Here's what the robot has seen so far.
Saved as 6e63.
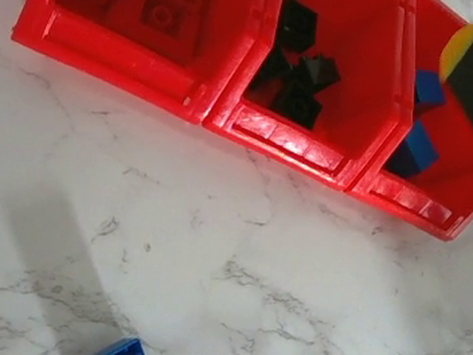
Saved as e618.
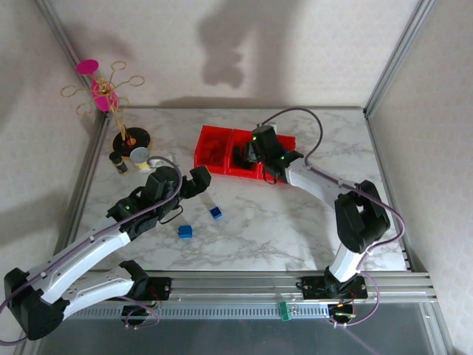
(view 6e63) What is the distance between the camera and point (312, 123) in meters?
0.386 meters.

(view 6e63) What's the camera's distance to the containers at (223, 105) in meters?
0.322 meters.

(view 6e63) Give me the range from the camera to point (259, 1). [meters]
0.310 meters.

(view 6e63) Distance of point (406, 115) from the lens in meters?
0.361 meters.

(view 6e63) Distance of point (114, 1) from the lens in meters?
0.327 meters.

